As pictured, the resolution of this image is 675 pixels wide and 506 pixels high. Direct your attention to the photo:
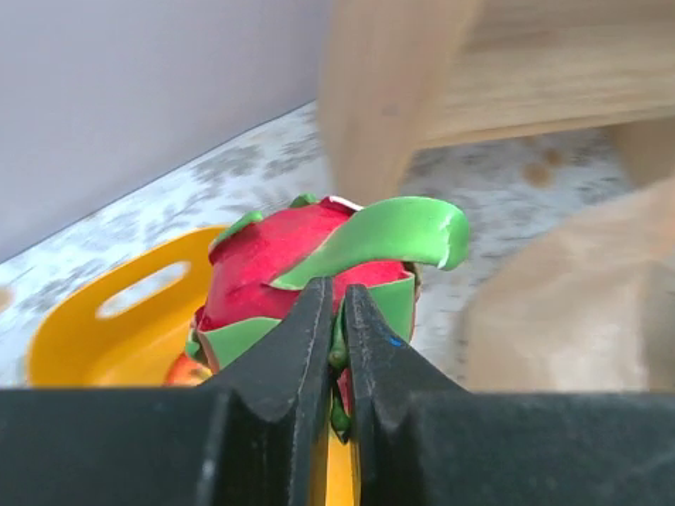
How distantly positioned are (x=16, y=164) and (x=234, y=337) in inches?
15.79

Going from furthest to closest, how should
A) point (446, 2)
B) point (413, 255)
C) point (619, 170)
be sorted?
point (619, 170), point (446, 2), point (413, 255)

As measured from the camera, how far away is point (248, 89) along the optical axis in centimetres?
61.6

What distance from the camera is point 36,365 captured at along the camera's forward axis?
1.336 ft

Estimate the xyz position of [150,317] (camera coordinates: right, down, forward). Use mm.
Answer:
(-173, 59, 519)

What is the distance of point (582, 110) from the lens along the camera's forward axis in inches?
17.71

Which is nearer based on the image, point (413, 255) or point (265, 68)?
point (413, 255)

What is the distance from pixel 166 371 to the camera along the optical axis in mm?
517

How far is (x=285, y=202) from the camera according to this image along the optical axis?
0.619 m

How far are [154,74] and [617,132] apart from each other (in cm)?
57.1

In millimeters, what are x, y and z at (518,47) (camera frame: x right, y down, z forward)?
(158, -179, 472)

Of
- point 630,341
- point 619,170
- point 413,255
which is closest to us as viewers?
point 413,255

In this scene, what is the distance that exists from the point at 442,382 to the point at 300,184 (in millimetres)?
560

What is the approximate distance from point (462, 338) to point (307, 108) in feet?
1.090

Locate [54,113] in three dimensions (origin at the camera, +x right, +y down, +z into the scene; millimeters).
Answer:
(-242, -119, 469)

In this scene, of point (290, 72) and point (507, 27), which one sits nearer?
point (507, 27)

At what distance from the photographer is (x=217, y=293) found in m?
0.208

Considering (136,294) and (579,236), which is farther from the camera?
(136,294)

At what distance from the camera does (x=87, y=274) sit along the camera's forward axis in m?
0.554

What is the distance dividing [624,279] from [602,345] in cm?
6.3

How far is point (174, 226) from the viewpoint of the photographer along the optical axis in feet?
1.933

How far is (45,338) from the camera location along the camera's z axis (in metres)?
0.419

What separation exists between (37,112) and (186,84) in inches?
5.65
